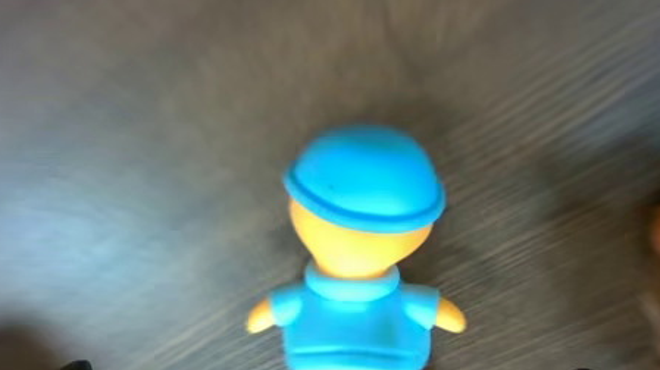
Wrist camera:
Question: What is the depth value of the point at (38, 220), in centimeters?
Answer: about 21.4 centimeters

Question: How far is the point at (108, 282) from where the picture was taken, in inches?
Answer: about 8.4 inches

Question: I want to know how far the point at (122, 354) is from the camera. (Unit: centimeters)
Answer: about 21.9 centimeters

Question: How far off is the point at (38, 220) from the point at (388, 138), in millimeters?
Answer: about 164 millimeters

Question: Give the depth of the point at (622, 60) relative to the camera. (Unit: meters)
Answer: about 0.173 meters

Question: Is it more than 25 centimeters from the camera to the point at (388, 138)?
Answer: no

